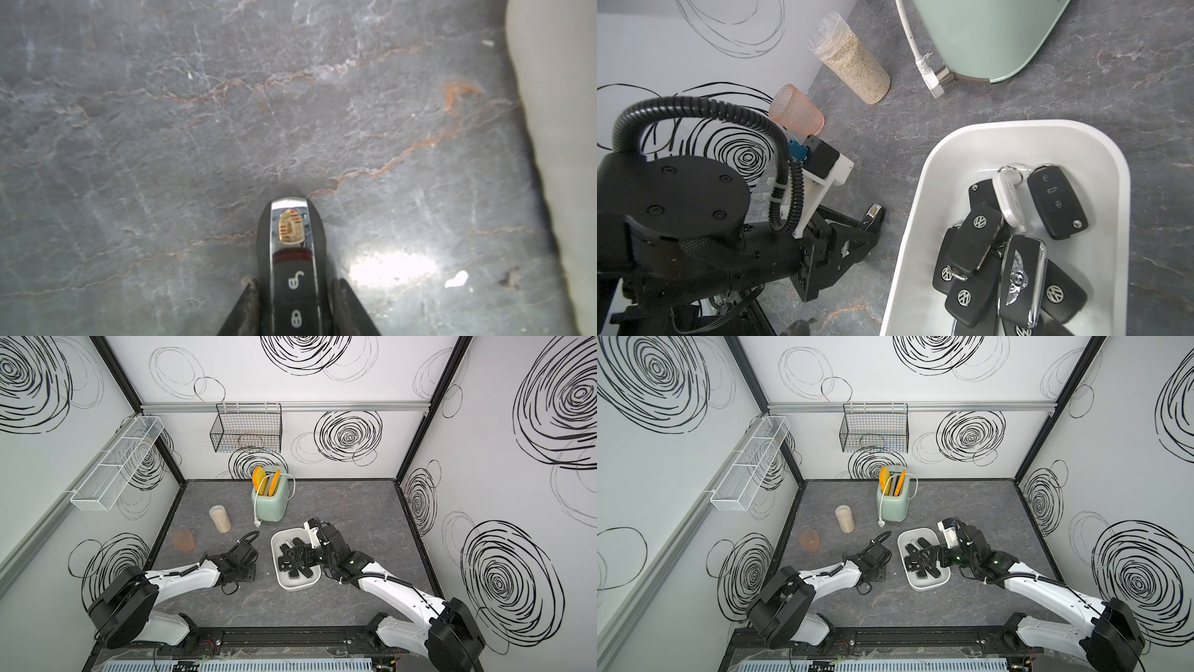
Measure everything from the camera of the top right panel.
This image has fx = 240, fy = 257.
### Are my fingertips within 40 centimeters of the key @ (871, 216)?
yes

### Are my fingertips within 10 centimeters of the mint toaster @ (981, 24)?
no

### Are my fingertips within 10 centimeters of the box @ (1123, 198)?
no

